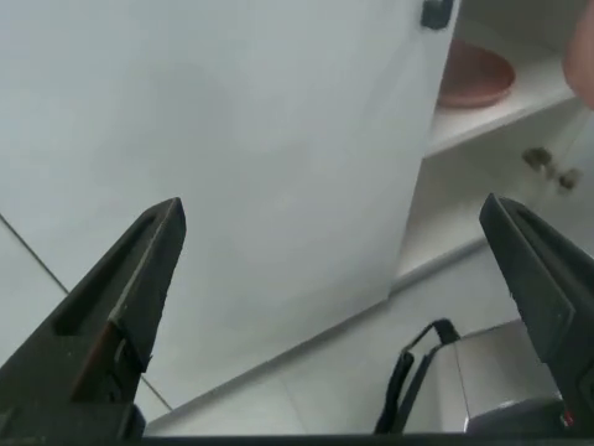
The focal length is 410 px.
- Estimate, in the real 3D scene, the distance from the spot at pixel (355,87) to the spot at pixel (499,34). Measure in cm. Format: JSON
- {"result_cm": 50.7}
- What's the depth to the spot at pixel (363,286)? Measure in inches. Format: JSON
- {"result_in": 23.5}
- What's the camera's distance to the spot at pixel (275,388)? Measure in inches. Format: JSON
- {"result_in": 27.0}
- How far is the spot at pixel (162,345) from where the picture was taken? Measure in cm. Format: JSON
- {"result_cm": 44.0}
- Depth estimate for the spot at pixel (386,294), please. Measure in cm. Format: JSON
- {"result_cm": 66.4}
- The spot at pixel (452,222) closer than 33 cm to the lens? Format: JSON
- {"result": false}
